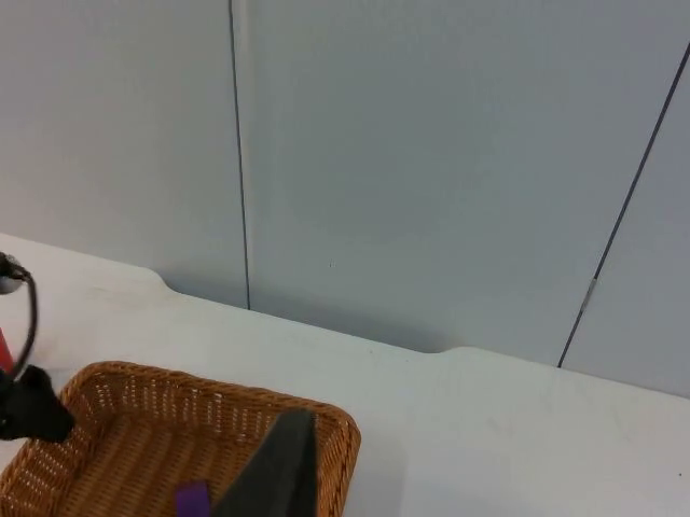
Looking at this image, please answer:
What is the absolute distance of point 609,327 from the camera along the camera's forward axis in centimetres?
73.2

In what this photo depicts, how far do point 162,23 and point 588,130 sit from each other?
41.6 cm

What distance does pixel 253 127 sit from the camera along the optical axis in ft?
2.28

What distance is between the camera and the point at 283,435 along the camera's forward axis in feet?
0.33

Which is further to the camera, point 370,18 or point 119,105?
point 119,105

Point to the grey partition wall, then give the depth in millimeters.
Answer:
[431, 162], 658 millimeters

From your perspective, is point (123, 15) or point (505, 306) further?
point (505, 306)

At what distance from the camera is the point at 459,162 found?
649 mm

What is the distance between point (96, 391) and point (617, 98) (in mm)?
562

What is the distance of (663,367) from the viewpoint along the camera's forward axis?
748 millimetres

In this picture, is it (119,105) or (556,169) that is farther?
(119,105)

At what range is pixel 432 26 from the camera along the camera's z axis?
0.57m

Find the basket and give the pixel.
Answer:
(325,432)

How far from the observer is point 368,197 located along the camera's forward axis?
0.71m

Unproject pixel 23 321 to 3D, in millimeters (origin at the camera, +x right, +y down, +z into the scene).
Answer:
(-383, 53, 792)

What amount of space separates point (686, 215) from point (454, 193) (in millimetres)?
215

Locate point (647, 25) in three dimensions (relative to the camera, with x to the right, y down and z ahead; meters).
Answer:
(0.239, -0.199, 0.523)

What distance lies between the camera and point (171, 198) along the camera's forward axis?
31.36 inches

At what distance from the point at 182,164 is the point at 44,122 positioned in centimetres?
17.1
